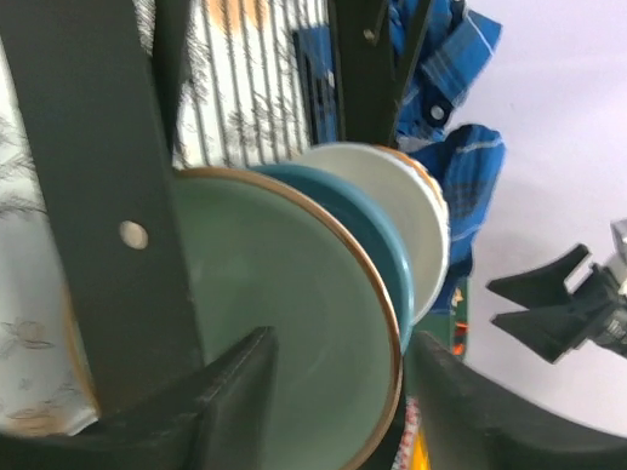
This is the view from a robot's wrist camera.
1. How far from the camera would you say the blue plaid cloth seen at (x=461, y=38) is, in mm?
467
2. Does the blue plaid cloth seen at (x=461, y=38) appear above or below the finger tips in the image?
above
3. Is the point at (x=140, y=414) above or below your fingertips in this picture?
below
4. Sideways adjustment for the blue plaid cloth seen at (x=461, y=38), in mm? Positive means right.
+113
